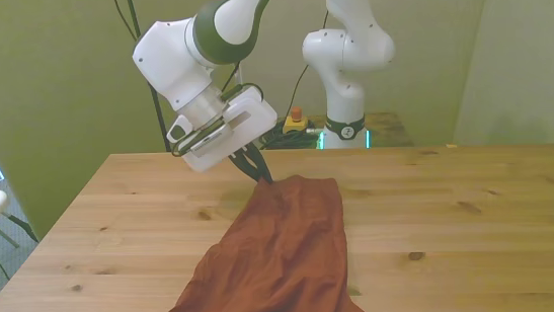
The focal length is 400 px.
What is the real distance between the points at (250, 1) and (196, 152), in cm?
28.8
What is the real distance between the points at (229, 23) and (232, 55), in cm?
4.6
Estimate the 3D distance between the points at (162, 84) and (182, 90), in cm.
3.4
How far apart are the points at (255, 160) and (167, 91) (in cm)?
20.2
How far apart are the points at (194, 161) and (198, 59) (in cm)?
19.5
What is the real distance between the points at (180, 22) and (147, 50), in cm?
8.4
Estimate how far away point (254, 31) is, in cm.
63.5
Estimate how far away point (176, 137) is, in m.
0.734
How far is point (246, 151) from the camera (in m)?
0.760
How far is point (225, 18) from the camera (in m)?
0.602
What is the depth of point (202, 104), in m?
0.686
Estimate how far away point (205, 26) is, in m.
0.603
